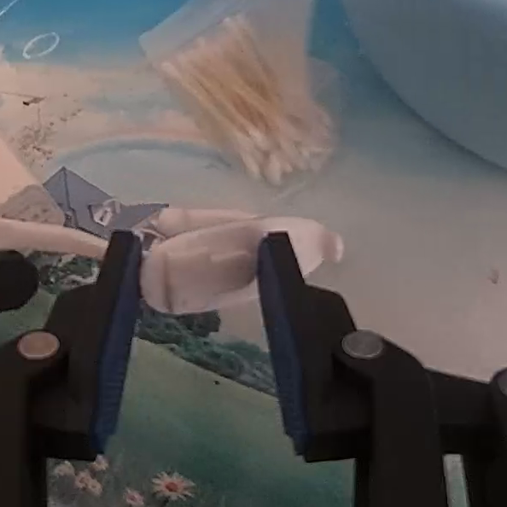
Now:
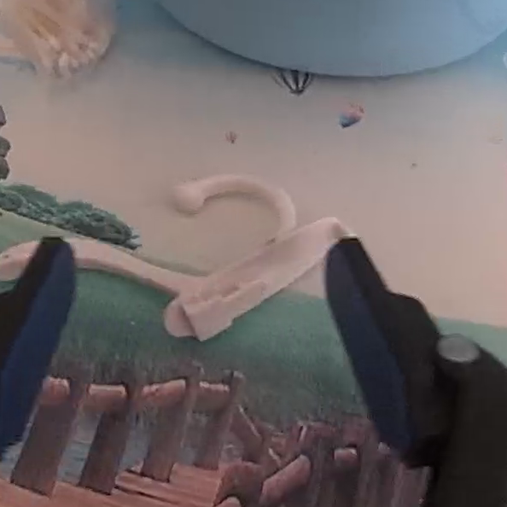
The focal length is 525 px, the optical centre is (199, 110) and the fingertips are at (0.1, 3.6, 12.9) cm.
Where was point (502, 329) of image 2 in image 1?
out of view
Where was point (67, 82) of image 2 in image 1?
[283, 194]
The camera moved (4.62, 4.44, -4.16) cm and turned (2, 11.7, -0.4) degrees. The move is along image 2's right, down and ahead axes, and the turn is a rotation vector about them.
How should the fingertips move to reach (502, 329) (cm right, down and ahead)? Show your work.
In image 1: out of view, so can't triangulate
Depth by eye ≈ 12.3 cm
Right of the camera ≈ 8.7 cm
Down from the camera ≈ 6.3 cm
Offset = (right, down, depth) − fingertips = (8.7, 6.3, 12.3) − (0.1, 3.6, 12.9) = (8.6, 2.7, -0.6) cm
Would the fingertips close on that exact spot? no
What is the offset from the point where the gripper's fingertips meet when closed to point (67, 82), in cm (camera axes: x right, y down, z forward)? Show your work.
In image 1: (283, 194)
Lens distortion: small
Corrected for the turn = (283, 194) rotated by (-2, -11.7, 0.4) degrees = (175, 212)
Parallax in y = 212 − 82 = 130 px
Pixels from centre = 212 − 110 = 102 px
Depth = (focal length × move down − pixels from centre × move ahead) ÷ parallax = (525 × 4.44 − 102 × (-4.16)) ÷ 130 = (2331 − (-424.32)) ÷ 130 = 2755.32 ÷ 130 = 21.2 cm
Right of the camera = (x − centre x) × depth ÷ focal length = (67 − 199) × 21.2 ÷ 525 = -5.3 cm
Down from the camera = (y − centre y) × depth ÷ focal length = (82 − 110) × 21.2 ÷ 525 = -1.1 cm
Offset = (right, down, depth) − fingertips = (-5.3, -1.1, 21.2) − (0.1, 3.6, 12.9) = (-5.4, -4.7, 8.3) cm
Would the fingertips close on that exact spot? no
